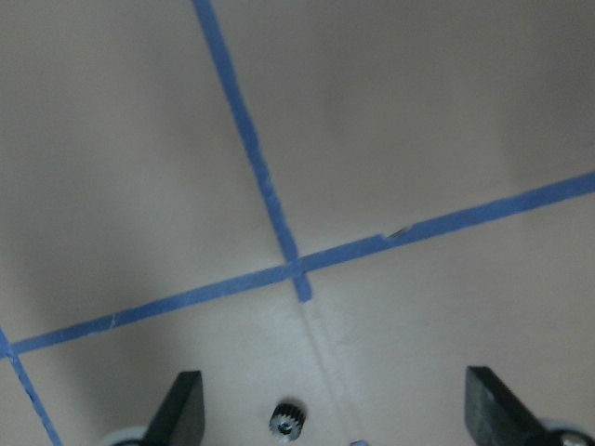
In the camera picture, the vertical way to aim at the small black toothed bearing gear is down.
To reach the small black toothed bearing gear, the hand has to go left.
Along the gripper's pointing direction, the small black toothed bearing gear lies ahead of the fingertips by 0.116 m.
